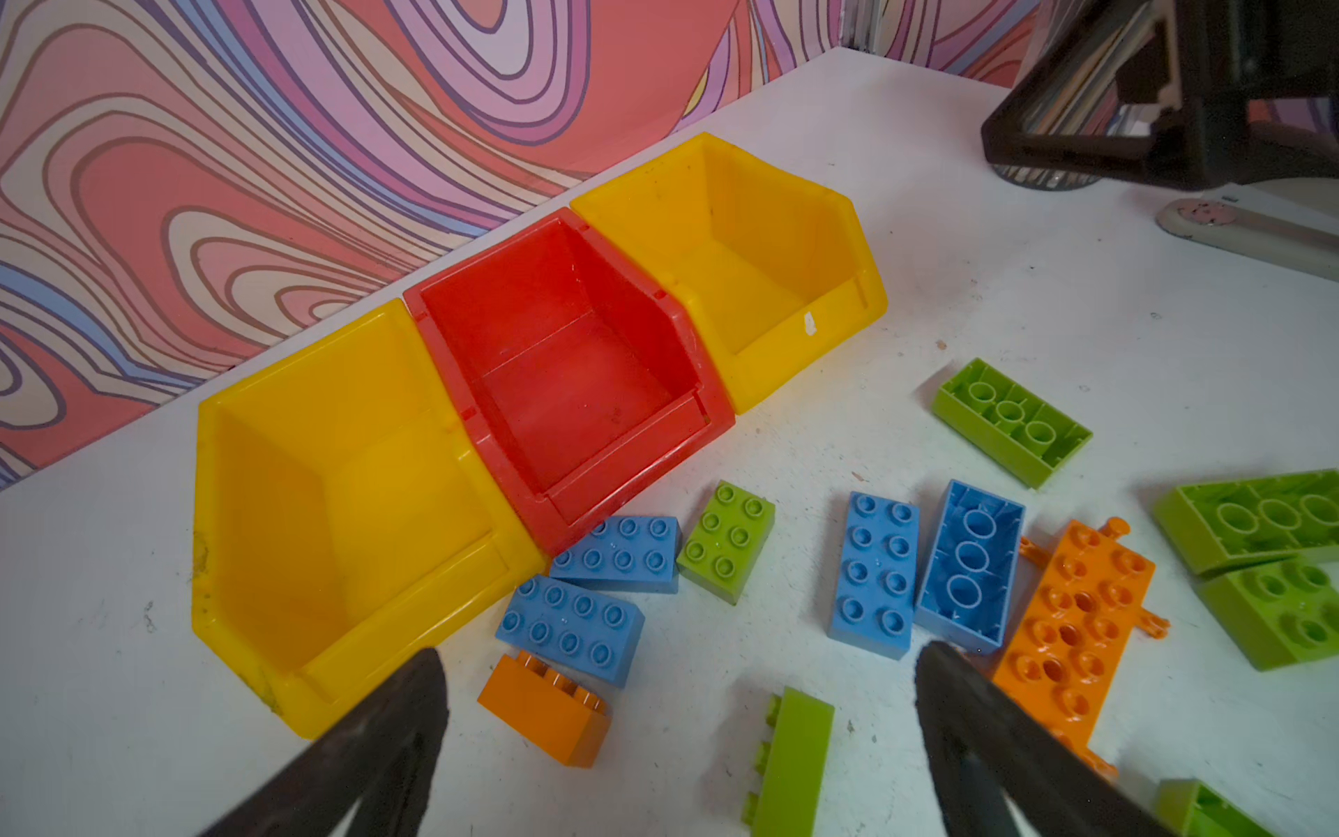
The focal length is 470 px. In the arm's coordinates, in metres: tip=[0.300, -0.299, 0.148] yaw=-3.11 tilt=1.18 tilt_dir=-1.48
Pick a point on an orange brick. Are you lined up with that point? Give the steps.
Orange brick: pixel (542, 715)
Where the gripper would land if lowered vertically: (714, 759)
Error right in the image ≈ -0.068 m
Error up in the image ≈ 0.012 m
Image right, in the arm's axes = (cos(yaw), sin(yaw)) = (cos(-3.11), sin(-3.11)) = (-1.000, -0.032)
Image up, in the arm's axes = (-sin(yaw), cos(yaw)) = (0.032, -1.000)
Move = error right × image right + error up × image up = -0.068 × (-1.000, -0.032) + 0.012 × (0.032, -1.000) = (0.068, -0.010) m
New position = tip + move = (0.300, -0.299) + (0.068, -0.010) = (0.368, -0.309) m
Distance to move = √(0.068² + (-0.010)²) = 0.069 m
Lined up (within 0.02 m)? 0.069 ≥ 0.02, so no
